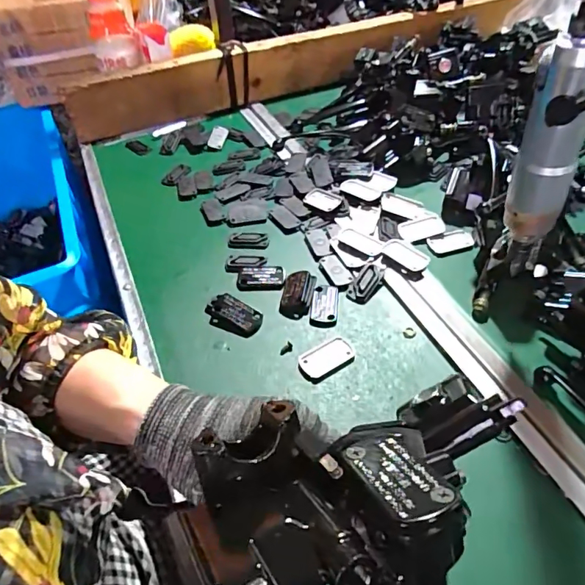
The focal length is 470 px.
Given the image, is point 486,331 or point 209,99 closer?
point 486,331

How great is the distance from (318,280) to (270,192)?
17.4cm

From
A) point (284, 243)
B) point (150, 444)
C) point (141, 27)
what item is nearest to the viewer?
point (150, 444)

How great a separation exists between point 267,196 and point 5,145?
2.012 ft

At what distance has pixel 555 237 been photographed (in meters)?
0.51

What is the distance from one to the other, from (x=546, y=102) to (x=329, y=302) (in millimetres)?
257

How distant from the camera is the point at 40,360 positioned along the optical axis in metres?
0.29

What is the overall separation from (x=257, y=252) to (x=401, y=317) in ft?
0.60

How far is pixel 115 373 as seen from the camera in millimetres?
291

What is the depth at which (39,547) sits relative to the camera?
20.0cm

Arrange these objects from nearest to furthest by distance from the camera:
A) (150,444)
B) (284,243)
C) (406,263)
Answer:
(150,444) → (406,263) → (284,243)

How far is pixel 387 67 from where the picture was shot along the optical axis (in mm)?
702

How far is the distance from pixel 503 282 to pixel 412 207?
0.14 metres

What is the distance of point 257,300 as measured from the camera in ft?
1.61

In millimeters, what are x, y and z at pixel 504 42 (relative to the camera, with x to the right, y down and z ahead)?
(349, -410, 770)

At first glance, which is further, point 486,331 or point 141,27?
point 141,27

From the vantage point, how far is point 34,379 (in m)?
0.28

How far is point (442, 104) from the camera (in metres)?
0.68

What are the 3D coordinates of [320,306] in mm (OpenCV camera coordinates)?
(29, 14, 482)

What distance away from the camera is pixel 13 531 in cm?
19.3

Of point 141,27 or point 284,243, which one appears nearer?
point 284,243

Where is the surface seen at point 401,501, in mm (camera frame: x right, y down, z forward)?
(39, 74, 166)

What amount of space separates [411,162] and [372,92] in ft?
0.55
